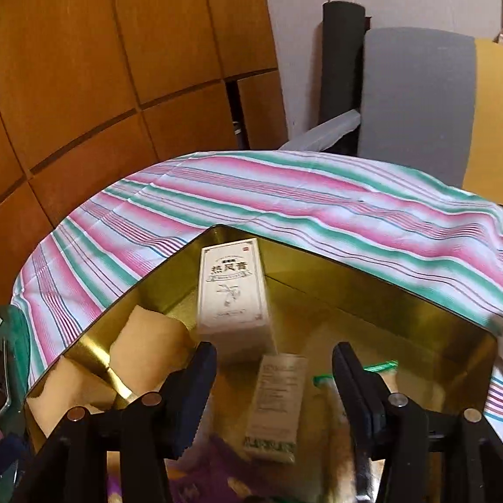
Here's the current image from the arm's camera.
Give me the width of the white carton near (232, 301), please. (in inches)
2.0 inches
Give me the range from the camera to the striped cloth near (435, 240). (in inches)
10.3 inches
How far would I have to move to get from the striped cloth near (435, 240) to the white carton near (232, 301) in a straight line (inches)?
9.2 inches
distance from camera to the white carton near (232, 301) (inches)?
7.5 inches
